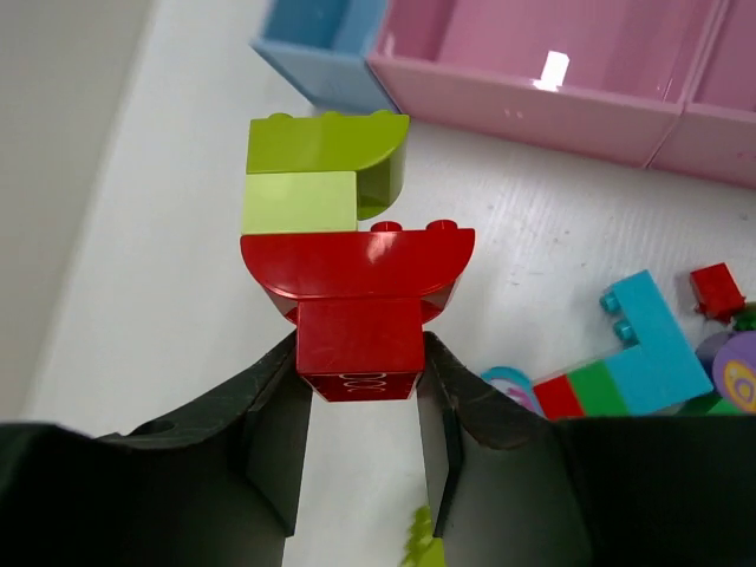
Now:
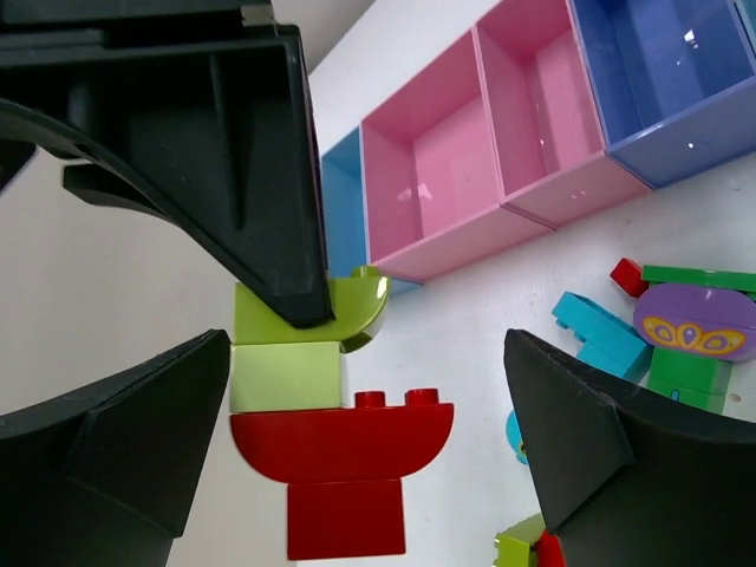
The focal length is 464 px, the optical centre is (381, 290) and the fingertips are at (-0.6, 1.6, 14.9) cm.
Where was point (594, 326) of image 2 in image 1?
[660, 333]
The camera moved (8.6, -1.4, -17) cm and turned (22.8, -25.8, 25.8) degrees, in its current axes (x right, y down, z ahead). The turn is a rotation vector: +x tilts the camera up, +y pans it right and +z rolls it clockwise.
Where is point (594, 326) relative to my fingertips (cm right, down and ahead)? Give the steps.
In image 1: (660, 333)
Lens distortion: small
With the camera's turn undone = (660, 333) rotated by (-22.8, 25.8, -25.8) degrees = (1174, 325)
Parallax in x = 1174 - 594 = 580 px
Pixels from centre = 1174 - 381 = 793 px
Depth = (focal length × move right - pixels from centre × move ahead) / parallax = (464 × 8.6 - 793 × (-17)) / 580 = (3990.4 - (-13481)) / 580 = 17471.4 / 580 = 30.1 cm
Right of the camera = (x - centre x) × depth / focal length = (594 - 381) × 30.1 / 464 = 13.8 cm
Down from the camera = (y - centre y) × depth / focal length = (326 - 290) × 30.1 / 464 = 2.3 cm
From the fingertips = (right, down, depth) - fingertips = (13.8, 2.3, 30.1) - (-0.6, 1.6, 14.9) = (14.4, 0.7, 15.2) cm
Between the fingers? no
